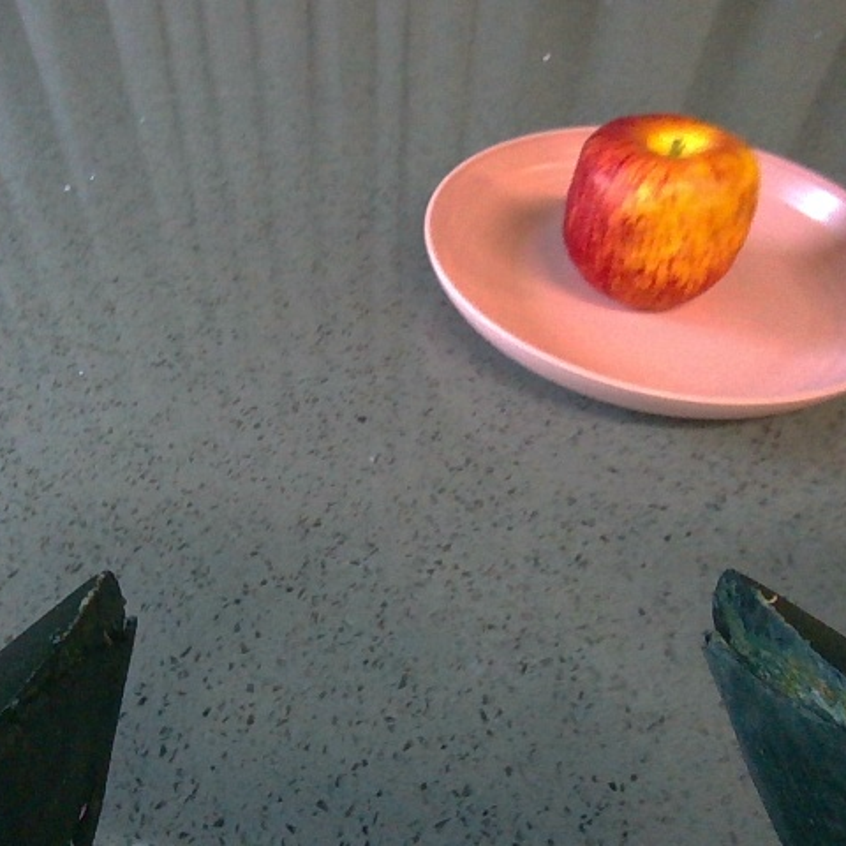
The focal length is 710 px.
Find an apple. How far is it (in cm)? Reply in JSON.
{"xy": [661, 201], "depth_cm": 25.0}
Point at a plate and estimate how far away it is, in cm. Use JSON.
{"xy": [802, 325], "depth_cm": 28.4}
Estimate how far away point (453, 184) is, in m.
0.325
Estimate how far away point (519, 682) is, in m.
0.196
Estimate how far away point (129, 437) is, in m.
0.263
